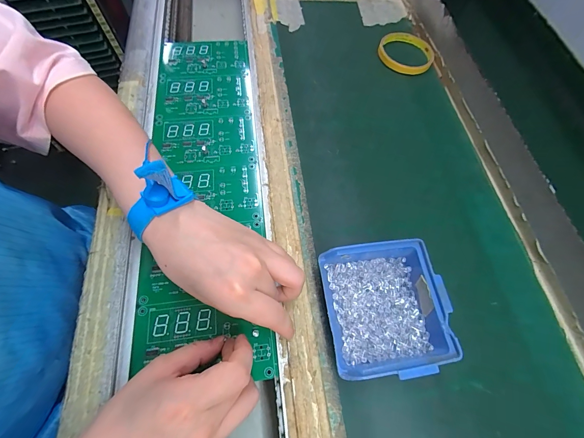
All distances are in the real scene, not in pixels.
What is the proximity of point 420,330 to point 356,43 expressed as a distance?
0.44m

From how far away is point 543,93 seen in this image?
4.900 ft

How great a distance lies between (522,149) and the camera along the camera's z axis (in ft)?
1.00

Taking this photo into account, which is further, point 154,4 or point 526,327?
point 154,4

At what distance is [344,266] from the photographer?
0.28 meters

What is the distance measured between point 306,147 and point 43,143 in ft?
0.89

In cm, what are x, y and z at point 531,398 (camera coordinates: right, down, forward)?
(21.1, 15.8, 25.1)

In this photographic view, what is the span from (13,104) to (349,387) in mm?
381

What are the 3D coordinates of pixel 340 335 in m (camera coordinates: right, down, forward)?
(0.042, 0.100, 0.246)

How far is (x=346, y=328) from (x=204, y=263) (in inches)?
5.35

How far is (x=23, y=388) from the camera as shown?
237 mm

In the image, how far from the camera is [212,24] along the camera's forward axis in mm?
674

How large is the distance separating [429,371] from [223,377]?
14.8cm

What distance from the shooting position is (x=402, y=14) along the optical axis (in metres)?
0.51

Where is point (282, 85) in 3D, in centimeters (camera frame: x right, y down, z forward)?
(-1.3, -18.6, 39.7)

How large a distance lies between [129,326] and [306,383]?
168mm

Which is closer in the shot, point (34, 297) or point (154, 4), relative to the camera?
point (34, 297)

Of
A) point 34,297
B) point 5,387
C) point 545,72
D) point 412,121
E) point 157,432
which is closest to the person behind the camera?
point 157,432

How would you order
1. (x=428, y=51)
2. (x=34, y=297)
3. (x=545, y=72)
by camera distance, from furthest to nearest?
(x=545, y=72), (x=428, y=51), (x=34, y=297)

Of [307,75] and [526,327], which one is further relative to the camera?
[307,75]

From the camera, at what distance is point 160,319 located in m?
0.27

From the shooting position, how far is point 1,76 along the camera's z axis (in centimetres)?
22.9

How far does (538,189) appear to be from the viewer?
0.954ft
